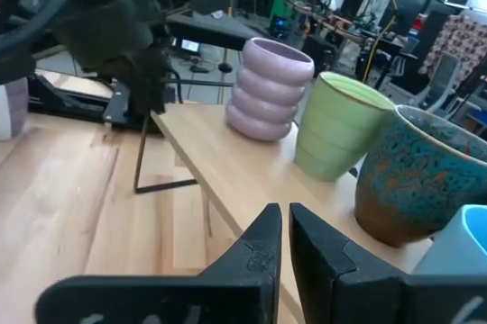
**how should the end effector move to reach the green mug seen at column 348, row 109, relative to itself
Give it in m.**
Right by 0.074 metres; up by 0.007 metres; forward by 0.180 metres

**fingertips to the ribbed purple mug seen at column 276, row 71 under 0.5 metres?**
Yes

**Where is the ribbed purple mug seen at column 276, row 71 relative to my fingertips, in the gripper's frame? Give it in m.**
Right by 0.009 metres; up by 0.037 metres; forward by 0.251 metres

